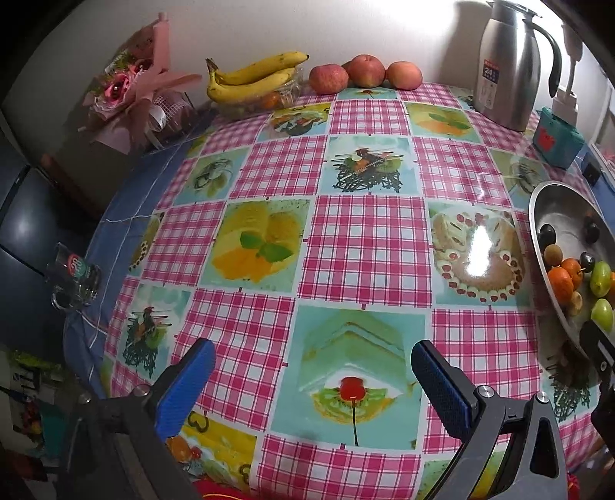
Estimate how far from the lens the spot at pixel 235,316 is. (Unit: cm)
roughly 22.2 cm

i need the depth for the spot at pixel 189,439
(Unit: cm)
roughly 16.4 cm

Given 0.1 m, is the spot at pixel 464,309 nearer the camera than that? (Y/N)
N

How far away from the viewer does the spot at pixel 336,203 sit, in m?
roughly 0.255 m

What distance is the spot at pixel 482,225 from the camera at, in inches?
roughly 8.0 in

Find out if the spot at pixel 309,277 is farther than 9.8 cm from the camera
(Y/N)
Y

